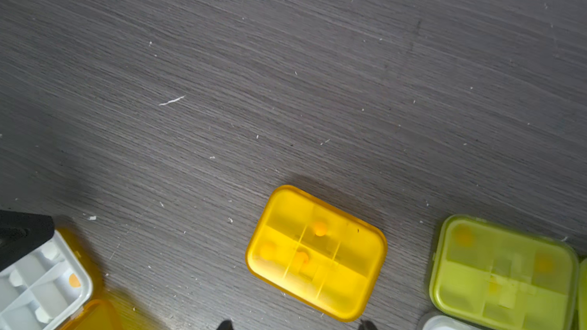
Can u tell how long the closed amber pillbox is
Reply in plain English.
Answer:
The maximum extent of the closed amber pillbox is roughly 9.7 cm.
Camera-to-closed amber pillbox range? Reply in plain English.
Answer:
In camera coordinates, the closed amber pillbox has a depth of 19.6 cm.
